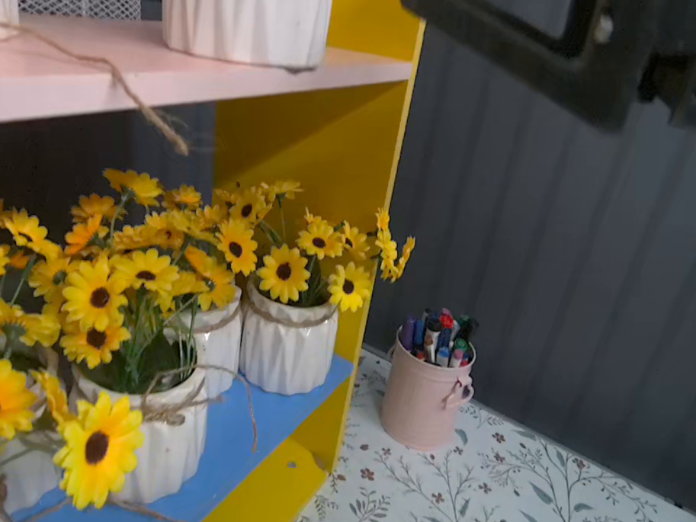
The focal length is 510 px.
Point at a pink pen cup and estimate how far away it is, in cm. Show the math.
Position in the image: (428, 392)
Edges: (385, 395), (467, 402)
Size in pixels = √((467 - 385)² + (402 - 395)²) = 82 px
Actual size ≈ 9.6 cm
Distance from the camera = focal length · actual size / size in pixels = 510 · 9.6 / 82 = 59.7 cm
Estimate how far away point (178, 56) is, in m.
0.25
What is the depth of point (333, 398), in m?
0.54
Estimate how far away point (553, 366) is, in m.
0.71
